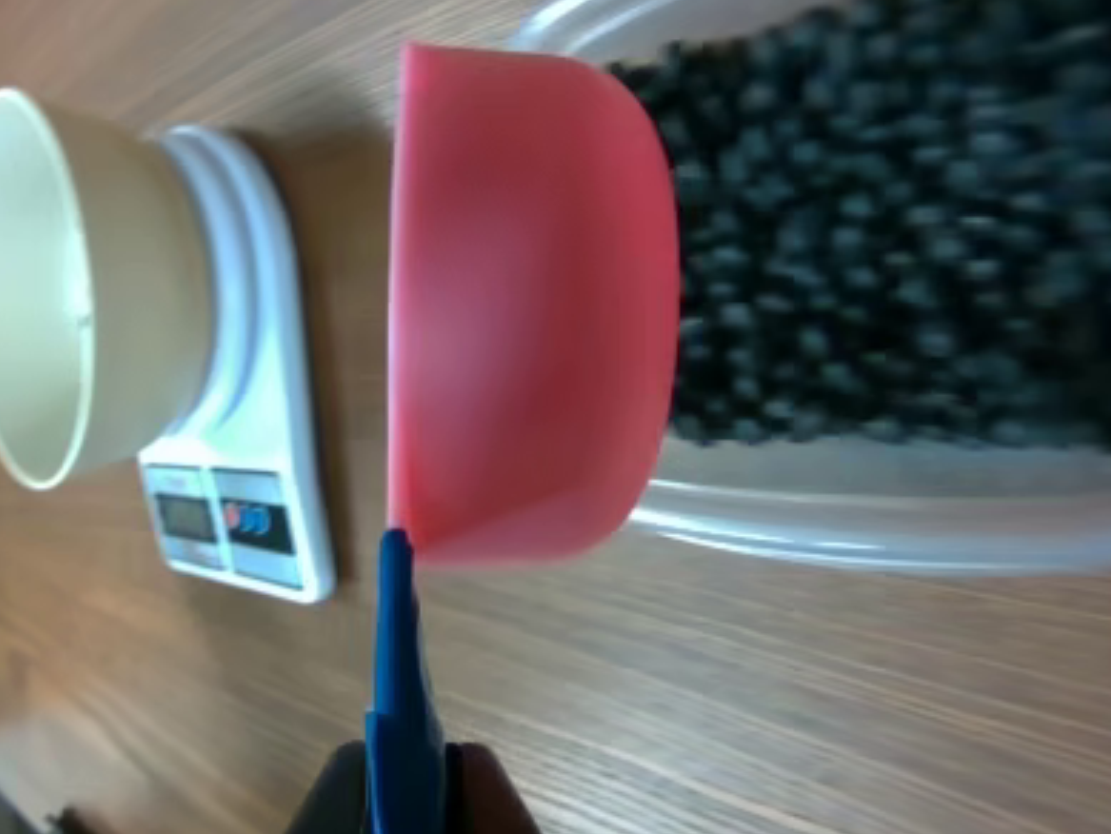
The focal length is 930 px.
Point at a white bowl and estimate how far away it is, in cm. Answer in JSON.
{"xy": [75, 212], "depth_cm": 33.2}
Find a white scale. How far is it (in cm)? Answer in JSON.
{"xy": [229, 466], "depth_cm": 43.6}
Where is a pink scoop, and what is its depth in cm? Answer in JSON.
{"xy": [532, 204], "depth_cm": 11.8}
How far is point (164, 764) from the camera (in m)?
0.615
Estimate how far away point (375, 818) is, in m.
0.075
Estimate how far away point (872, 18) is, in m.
0.174
